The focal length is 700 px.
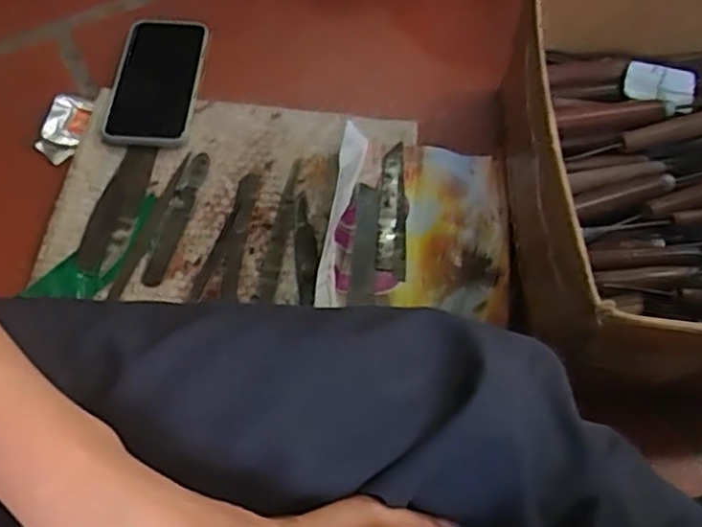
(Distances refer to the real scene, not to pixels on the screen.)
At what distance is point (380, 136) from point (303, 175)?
8.5 centimetres

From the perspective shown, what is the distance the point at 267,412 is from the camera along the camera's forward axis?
0.28 meters

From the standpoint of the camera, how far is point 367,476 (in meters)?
0.28

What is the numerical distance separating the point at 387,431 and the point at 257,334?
0.07m

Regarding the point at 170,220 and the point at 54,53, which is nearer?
the point at 170,220

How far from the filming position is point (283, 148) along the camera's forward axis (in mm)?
642

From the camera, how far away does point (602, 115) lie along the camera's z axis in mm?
582

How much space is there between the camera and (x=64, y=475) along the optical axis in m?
0.24

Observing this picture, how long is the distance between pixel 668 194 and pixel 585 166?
67mm

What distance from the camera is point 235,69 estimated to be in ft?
2.45

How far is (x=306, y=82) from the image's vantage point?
0.74m

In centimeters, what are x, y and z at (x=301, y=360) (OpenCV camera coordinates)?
(-2.1, 4.2, 29.9)

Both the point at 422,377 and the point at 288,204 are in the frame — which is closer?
the point at 422,377

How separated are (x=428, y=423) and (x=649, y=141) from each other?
398 millimetres

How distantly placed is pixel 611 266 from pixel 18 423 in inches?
16.40

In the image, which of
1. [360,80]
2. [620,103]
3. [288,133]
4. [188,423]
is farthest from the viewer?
[360,80]

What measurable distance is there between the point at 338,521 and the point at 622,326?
22.1 centimetres

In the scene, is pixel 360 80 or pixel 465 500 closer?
pixel 465 500

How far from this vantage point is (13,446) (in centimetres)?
24.1

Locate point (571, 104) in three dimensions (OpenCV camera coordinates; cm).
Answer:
(18.5, -13.3, 58.9)

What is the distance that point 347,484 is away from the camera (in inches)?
11.13

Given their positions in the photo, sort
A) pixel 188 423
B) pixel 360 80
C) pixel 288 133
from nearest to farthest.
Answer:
pixel 188 423, pixel 288 133, pixel 360 80

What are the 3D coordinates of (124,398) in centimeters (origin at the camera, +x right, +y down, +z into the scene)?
(-9.2, 5.5, 28.1)
